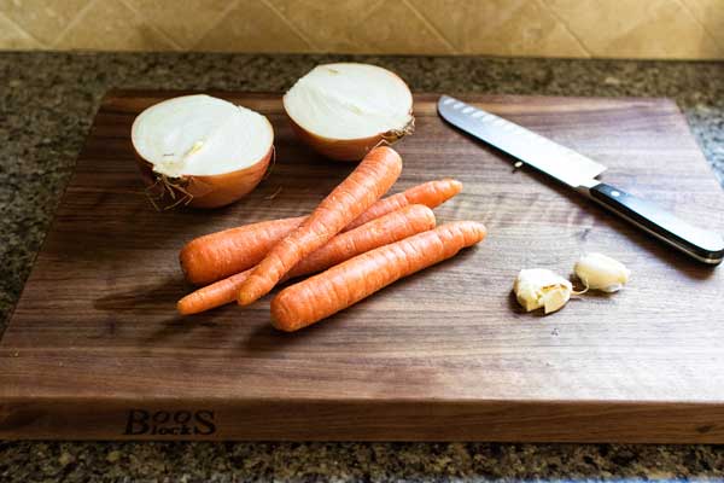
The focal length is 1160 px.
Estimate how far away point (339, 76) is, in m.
0.89
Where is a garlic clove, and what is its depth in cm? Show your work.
Location: (601, 272)
Edges: (574, 266), (628, 280)
Size in pixels = sqrt((628 - 574)^2 + (280 - 266)^2) = 56 px
Physical size ≈ 3.7 cm
Depth = focal length * physical size / size in pixels = 1160 * 3.7 / 56 = 76.6 cm
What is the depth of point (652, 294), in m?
0.78
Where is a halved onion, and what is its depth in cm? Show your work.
Location: (202, 150)
Edges: (133, 146), (270, 153)
Size in pixels = sqrt((270 - 133)^2 + (153 - 146)^2) = 137 px
Physical size ≈ 9.8 cm
Depth = focal length * physical size / size in pixels = 1160 * 9.8 / 137 = 83.0 cm
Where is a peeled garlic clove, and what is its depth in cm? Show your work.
Location: (542, 290)
Edges: (513, 285), (570, 295)
Size in pixels = sqrt((570 - 513)^2 + (295 - 285)^2) = 58 px
Physical size ≈ 3.8 cm
Depth = focal length * physical size / size in pixels = 1160 * 3.8 / 58 = 76.0 cm
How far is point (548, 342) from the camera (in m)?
0.75
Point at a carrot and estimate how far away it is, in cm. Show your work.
Location: (266, 234)
Edges: (181, 266), (461, 184)
Size in pixels = sqrt((461 - 181)^2 + (266 - 184)^2) = 292 px
Physical size ≈ 19.8 cm
Depth = focal length * physical size / size in pixels = 1160 * 19.8 / 292 = 78.7 cm
